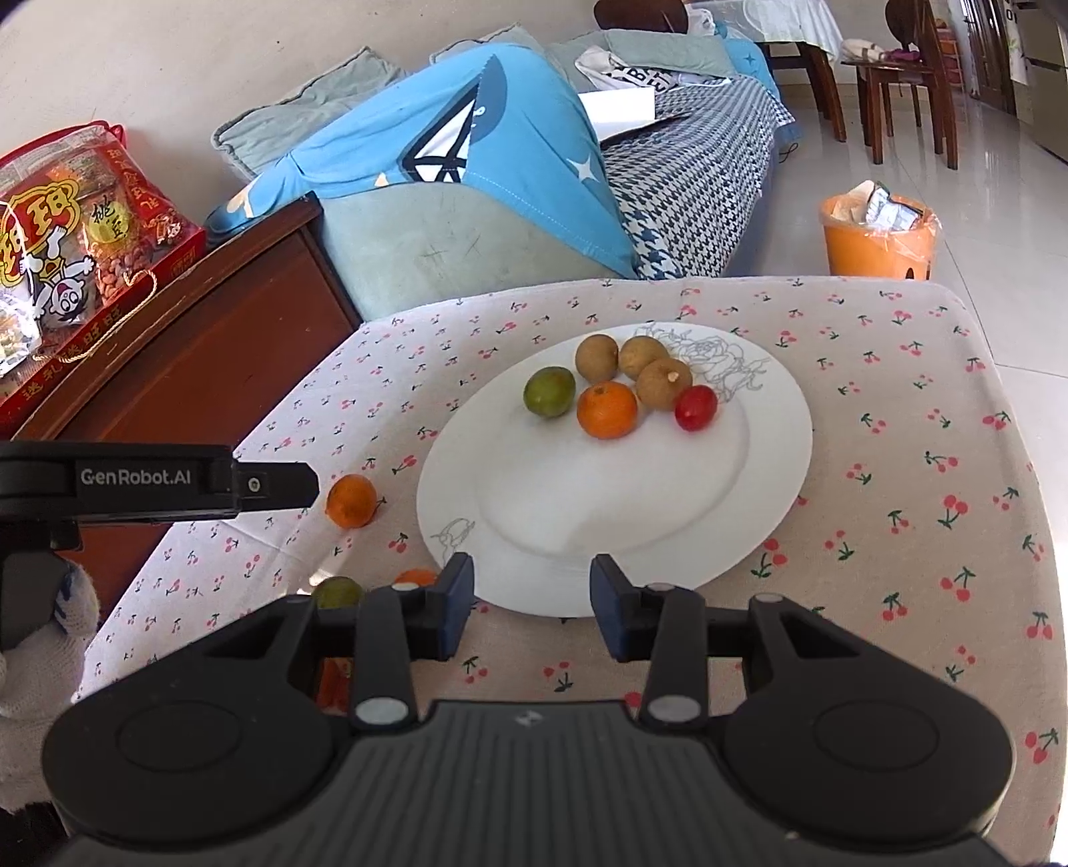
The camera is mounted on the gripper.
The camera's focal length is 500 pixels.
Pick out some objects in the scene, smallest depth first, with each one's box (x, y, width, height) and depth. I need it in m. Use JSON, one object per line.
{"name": "green fruit", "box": [312, 576, 52, 33], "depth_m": 0.217}
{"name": "red cherry tomato", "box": [674, 385, 44, 47], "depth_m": 0.229}
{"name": "brown round fruit", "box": [636, 358, 56, 53], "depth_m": 0.241}
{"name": "white plate", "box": [417, 323, 395, 294], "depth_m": 0.245}
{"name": "orange fruit", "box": [577, 381, 61, 59], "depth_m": 0.246}
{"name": "brown round fruit", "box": [619, 335, 49, 46], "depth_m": 0.268}
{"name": "orange fruit", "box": [325, 474, 53, 56], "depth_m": 0.272}
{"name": "green fruit", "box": [523, 367, 53, 51], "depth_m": 0.275}
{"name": "brown round fruit", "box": [575, 334, 44, 50], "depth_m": 0.285}
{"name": "blue blanket", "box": [207, 44, 428, 233], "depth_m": 0.320}
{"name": "grey cushion", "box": [320, 183, 295, 136], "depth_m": 0.459}
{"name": "orange trash bin", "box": [820, 195, 119, 84], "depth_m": 0.543}
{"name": "grey cushion", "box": [212, 47, 196, 132], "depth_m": 0.570}
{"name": "grey cushion", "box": [429, 23, 116, 41], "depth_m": 1.047}
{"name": "grey cushion", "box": [545, 30, 63, 63], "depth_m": 1.194}
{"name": "grey cushion", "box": [605, 29, 132, 48], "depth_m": 1.205}

